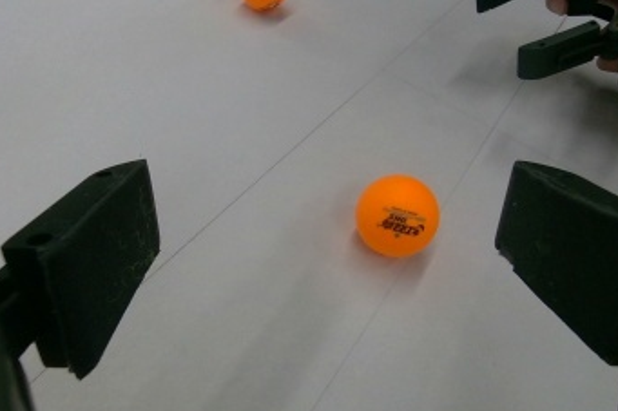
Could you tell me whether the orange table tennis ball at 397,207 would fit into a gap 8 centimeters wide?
yes

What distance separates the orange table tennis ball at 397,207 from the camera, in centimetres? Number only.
17.6

